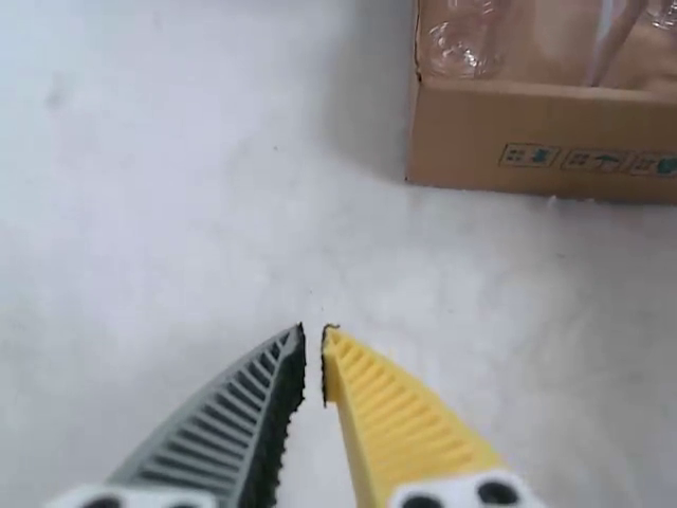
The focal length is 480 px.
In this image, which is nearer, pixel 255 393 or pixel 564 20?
pixel 255 393

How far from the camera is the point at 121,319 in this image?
0.182 m

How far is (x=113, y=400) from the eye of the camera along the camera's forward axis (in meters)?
0.167

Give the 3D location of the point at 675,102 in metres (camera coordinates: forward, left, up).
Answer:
(0.145, -0.102, 0.047)

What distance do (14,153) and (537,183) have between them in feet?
0.772

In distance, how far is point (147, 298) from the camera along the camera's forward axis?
0.610ft

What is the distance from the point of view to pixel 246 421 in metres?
0.096

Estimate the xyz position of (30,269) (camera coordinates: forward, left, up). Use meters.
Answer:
(0.195, 0.126, -0.006)

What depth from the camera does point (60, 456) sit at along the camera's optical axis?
158 mm

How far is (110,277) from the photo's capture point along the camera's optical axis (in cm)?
19.1

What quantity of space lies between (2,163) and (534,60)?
254 millimetres

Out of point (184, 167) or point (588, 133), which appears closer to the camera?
point (588, 133)

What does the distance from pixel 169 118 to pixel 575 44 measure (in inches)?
7.88

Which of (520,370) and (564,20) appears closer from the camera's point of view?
(520,370)

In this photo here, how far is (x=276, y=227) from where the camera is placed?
19.9cm

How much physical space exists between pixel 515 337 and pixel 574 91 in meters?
0.083

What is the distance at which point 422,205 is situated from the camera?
0.199 meters
